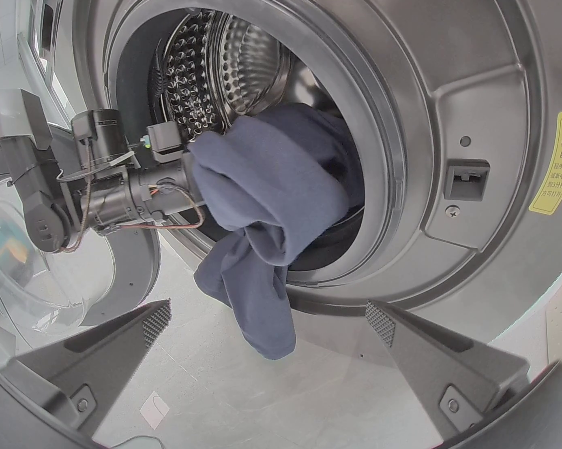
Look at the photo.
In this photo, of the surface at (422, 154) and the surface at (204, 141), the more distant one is the surface at (204, 141).
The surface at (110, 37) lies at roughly 99 millimetres from the camera.
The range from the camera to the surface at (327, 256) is 232 millimetres.
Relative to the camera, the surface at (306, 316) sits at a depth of 333 millimetres.
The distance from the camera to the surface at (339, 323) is 288 millimetres.
